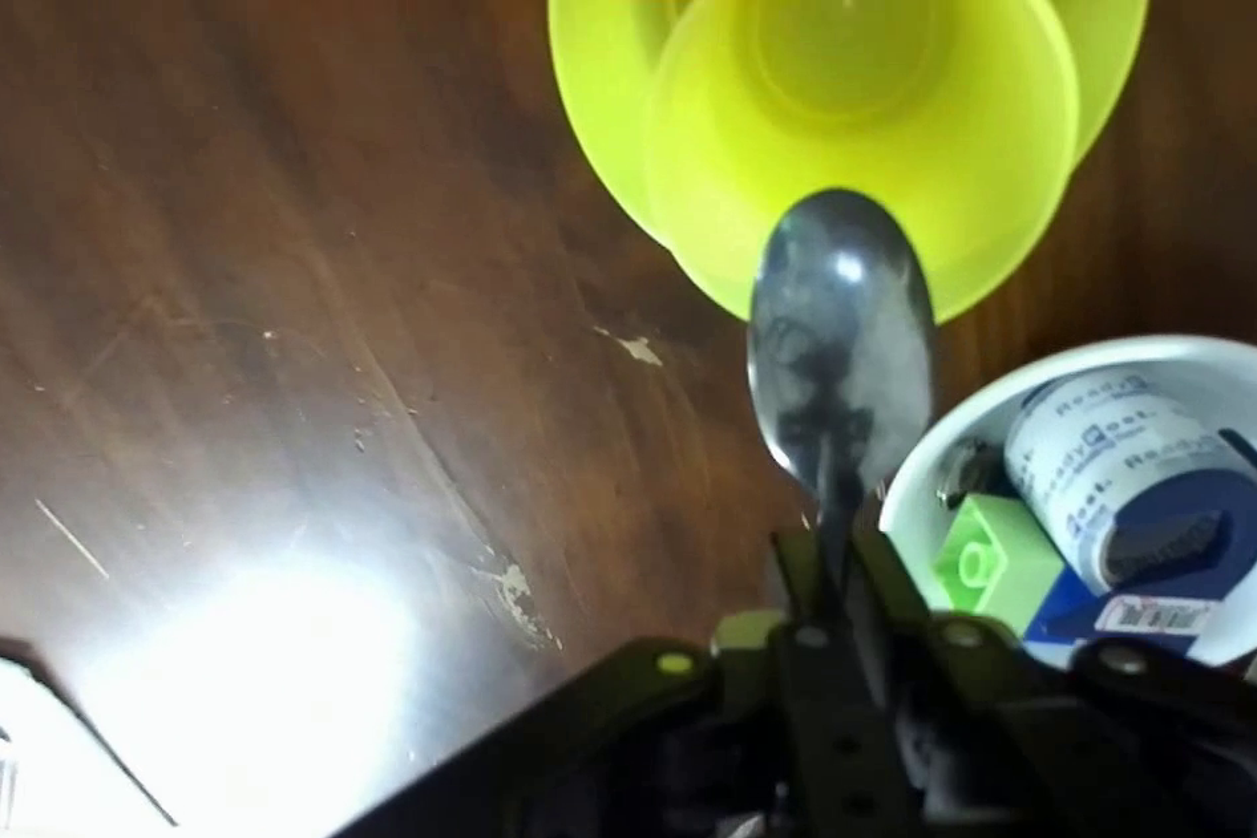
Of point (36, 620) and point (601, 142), point (36, 620) is lower.
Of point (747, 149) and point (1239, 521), point (747, 149) is lower.
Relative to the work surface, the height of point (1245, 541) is 6.5 centimeters.
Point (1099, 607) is 7.6 centimeters above the work surface.
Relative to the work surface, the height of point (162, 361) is 0.0 centimeters.
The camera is 27.1 centimeters above the work surface.
